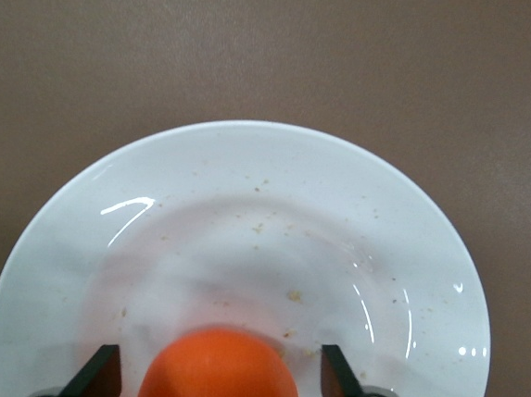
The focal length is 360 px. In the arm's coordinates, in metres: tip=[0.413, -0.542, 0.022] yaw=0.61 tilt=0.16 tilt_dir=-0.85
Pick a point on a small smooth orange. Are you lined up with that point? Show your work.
Small smooth orange: pixel (219, 381)
Going straight down, the gripper lands at: (221, 354)
Offset right in the picture ≈ 0.001 m
Offset up in the picture ≈ 0.004 m
Picture right, in the arm's axes = (cos(yaw), sin(yaw)) = (cos(0.61), sin(0.61)) = (0.820, 0.573)
Picture up, in the arm's axes = (-sin(yaw), cos(yaw)) = (-0.573, 0.820)
Move = offset right × picture right + offset up × picture up = 0.001 × (0.820, 0.573) + 0.004 × (-0.573, 0.820) = (-0.001, 0.004) m
Goal = tip + move = (0.413, -0.542) + (-0.001, 0.004) = (0.412, -0.538) m
Distance to move = √((-0.001)² + 0.004²) = 0.004 m
Lined up (within 0.02 m)? 0.004 < 0.02, so yes
